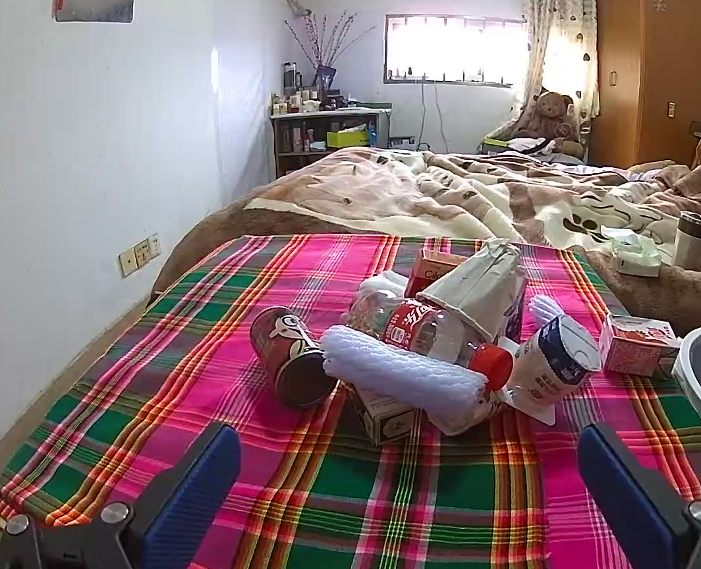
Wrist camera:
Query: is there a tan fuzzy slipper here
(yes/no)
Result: no
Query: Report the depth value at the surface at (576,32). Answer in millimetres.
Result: 2039 mm from the camera.
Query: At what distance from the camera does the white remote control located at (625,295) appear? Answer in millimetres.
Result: This image doesn't seem to have a white remote control in it.
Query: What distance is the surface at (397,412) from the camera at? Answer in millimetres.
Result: 257 mm, roughly.
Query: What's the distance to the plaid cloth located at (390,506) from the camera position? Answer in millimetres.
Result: Roughly 213 mm from the viewpoint.
